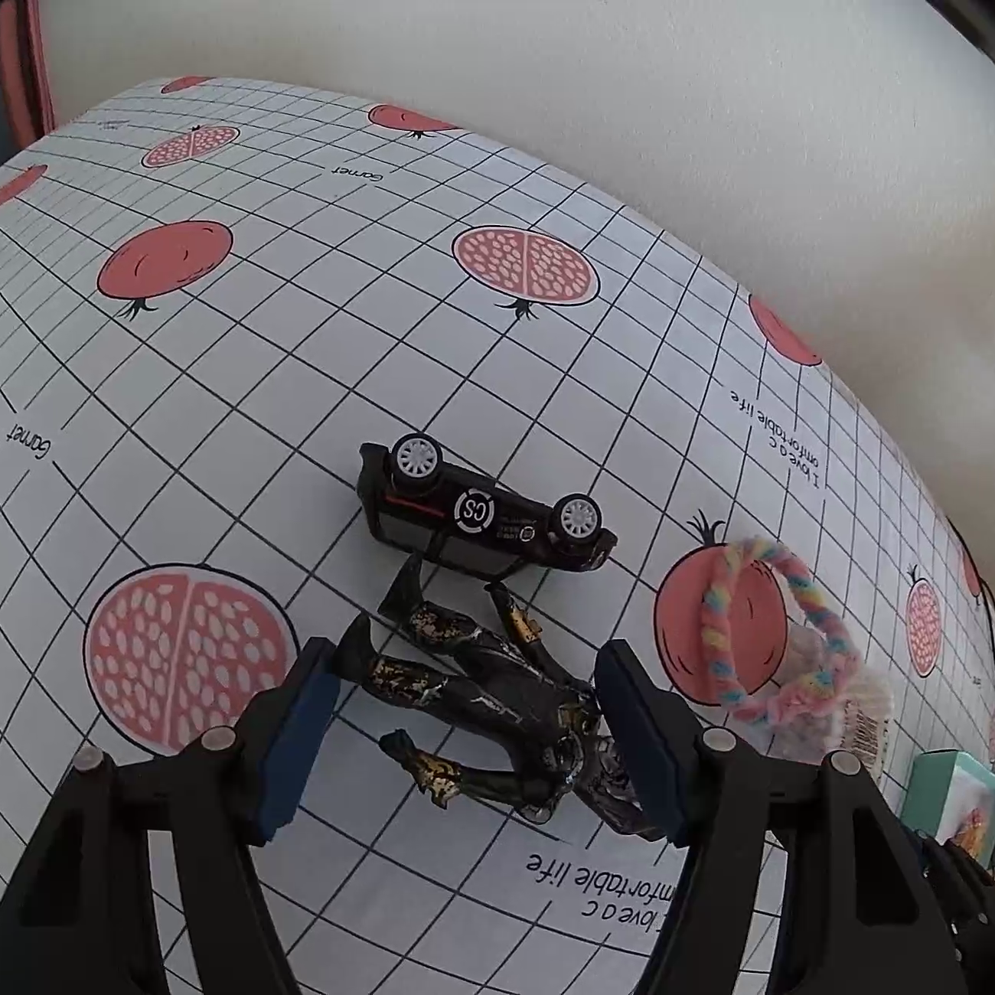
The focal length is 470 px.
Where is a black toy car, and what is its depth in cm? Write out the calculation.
Pixel: (438, 509)
Endpoints: (361, 472), (602, 563)
Span in the image = √((602 - 361)² + (563 - 472)²) = 258 px
Real span ≈ 6.6 cm
Distance = focal length × real span / span in the image = 470 × 6.6 / 258 = 12.0 cm
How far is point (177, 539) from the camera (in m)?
0.126
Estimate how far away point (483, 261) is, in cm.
19.1
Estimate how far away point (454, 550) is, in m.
0.121
